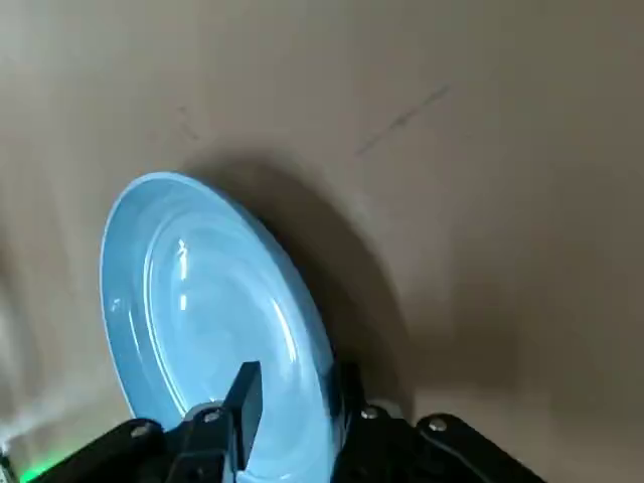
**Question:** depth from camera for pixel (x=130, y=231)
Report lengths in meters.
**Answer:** ~0.224m.

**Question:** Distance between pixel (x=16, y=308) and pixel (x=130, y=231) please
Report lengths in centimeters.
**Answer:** ~41.9cm.

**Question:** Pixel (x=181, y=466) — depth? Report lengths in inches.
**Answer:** ~3.2in.

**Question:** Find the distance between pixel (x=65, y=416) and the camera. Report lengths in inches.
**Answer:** ~17.7in.

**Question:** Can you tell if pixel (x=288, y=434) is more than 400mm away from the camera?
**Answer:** No.

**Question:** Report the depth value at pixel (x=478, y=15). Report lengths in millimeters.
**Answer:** ~112mm.

